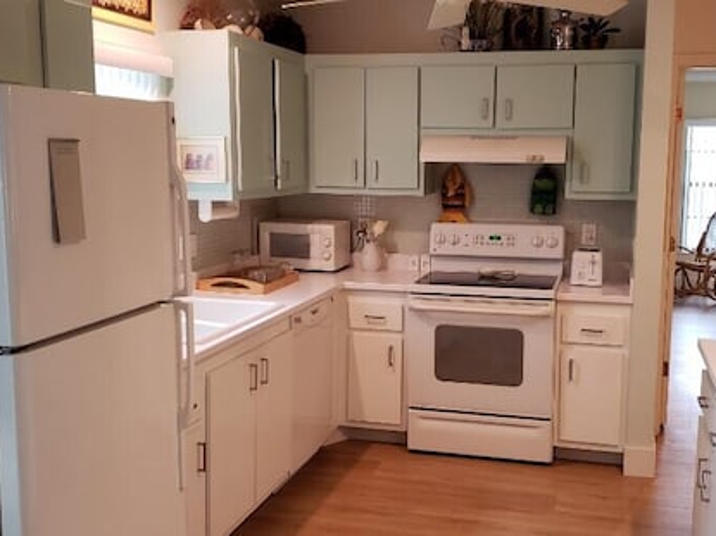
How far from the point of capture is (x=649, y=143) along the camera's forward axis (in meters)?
3.81

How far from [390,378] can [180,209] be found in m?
2.21

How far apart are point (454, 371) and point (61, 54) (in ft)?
8.00

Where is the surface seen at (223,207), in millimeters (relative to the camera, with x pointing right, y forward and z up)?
(-637, 4092, 287)

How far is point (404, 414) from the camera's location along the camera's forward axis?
4.35 metres

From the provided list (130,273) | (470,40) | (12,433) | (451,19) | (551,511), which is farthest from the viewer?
(470,40)

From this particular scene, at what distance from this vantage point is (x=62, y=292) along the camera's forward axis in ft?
6.14

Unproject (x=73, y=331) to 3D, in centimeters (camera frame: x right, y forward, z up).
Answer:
(-63, 193, -14)

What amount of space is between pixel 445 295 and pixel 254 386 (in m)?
1.19

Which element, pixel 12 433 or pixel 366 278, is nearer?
pixel 12 433

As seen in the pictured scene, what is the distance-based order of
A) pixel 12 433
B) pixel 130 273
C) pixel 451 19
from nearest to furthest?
1. pixel 12 433
2. pixel 130 273
3. pixel 451 19

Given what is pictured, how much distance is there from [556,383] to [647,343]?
48cm

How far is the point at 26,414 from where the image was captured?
1799mm

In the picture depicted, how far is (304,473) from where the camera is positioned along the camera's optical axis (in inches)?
163

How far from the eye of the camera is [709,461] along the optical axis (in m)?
2.48

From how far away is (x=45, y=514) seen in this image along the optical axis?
1.87 meters

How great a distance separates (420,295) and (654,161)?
4.19 ft

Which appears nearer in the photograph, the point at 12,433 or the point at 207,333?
the point at 12,433

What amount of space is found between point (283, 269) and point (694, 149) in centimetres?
677

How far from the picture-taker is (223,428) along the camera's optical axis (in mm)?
3097

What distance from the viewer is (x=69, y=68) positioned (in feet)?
8.34

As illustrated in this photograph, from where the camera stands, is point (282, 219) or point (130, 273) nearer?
point (130, 273)

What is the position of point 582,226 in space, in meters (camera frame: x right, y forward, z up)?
(1.21, 4.54, 0.22)
